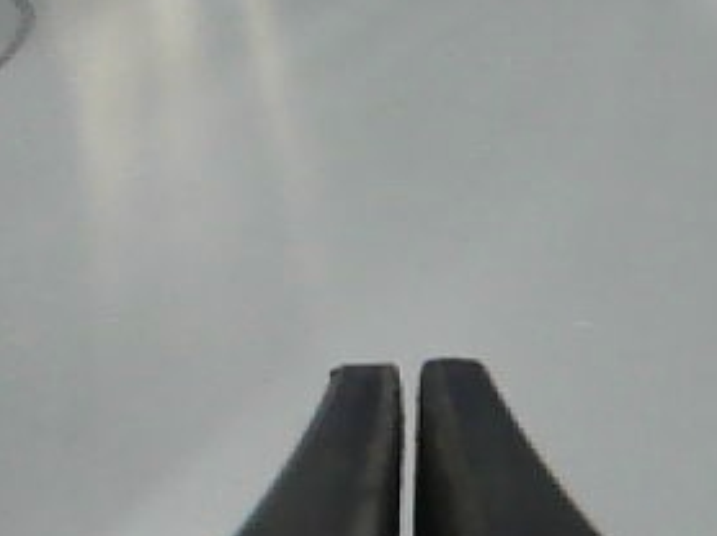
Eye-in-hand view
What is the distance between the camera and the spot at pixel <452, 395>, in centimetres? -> 11.0 cm
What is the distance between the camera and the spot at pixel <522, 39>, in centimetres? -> 214.7 cm
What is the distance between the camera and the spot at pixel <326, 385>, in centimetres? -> 153.5 cm
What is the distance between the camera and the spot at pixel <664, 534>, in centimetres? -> 135.9 cm
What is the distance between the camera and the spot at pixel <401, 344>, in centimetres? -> 158.4 cm
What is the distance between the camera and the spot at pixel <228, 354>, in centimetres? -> 157.9 cm
